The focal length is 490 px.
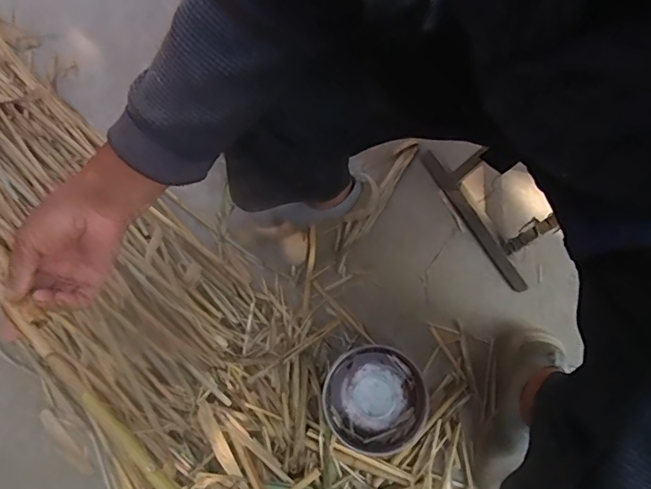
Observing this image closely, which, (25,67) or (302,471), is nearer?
(302,471)

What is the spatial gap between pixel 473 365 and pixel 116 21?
1.015 meters

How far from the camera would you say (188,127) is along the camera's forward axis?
386mm

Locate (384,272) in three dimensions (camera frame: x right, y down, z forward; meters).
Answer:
(0.106, 0.050, 0.875)

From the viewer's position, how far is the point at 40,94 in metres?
0.917

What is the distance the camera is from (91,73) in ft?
3.321

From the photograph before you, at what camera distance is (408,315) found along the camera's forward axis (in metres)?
0.860

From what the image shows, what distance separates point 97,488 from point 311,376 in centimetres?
38.9

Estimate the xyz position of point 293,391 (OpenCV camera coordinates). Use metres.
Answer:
(-0.054, 0.243, 0.805)

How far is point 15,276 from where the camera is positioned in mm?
425

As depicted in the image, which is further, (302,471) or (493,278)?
(493,278)

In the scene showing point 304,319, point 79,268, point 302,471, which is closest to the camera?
point 79,268

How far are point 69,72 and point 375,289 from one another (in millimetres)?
751

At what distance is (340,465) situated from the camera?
77.7cm

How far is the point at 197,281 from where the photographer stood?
81.4 centimetres

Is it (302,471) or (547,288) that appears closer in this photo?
(302,471)

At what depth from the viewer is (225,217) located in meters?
0.899

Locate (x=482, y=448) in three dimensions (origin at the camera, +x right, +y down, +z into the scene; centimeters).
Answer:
(25.6, 33.2, 79.2)

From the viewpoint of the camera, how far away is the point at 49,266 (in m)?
0.456

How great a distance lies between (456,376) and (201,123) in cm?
62.8

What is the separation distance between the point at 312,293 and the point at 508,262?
1.135 feet

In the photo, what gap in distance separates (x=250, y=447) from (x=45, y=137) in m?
0.671

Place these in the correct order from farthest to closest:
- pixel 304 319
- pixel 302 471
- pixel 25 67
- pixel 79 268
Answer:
pixel 25 67
pixel 304 319
pixel 302 471
pixel 79 268
